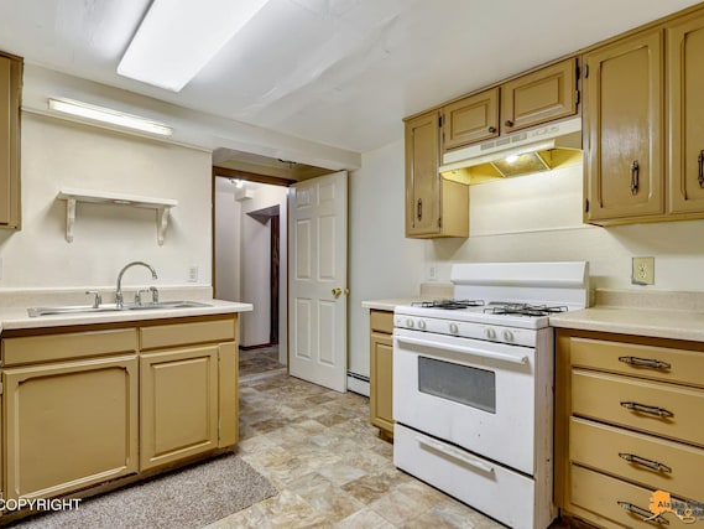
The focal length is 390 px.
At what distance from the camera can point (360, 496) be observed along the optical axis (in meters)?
1.96

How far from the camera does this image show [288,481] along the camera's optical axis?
6.82ft

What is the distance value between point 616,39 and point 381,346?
2.00m

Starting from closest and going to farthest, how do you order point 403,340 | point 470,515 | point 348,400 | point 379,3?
point 379,3 → point 470,515 → point 403,340 → point 348,400

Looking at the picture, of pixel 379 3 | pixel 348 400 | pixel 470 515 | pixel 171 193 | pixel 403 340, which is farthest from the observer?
pixel 348 400

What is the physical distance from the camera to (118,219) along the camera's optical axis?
2.52 m

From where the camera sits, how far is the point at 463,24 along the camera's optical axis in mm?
1663

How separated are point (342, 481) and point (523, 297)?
144 cm

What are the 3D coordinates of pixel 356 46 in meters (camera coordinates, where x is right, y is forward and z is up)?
(0.02, 1.80, 1.00)

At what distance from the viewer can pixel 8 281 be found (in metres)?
2.12

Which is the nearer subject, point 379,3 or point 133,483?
point 379,3

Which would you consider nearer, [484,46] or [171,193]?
[484,46]

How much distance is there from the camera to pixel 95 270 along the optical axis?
242 cm

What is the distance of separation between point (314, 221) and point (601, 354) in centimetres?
270

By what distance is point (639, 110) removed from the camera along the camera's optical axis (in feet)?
5.77

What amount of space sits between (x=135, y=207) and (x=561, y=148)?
2577 millimetres

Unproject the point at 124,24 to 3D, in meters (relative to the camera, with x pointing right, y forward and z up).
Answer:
(-0.94, 1.60, 0.99)

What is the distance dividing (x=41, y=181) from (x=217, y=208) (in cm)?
306

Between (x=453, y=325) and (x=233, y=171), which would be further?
(x=233, y=171)

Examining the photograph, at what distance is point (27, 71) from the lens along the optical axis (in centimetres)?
188

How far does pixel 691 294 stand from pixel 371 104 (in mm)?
1931

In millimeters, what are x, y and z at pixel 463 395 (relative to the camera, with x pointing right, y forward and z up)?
(541, 1931, -640)

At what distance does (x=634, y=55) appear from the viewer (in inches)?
69.3
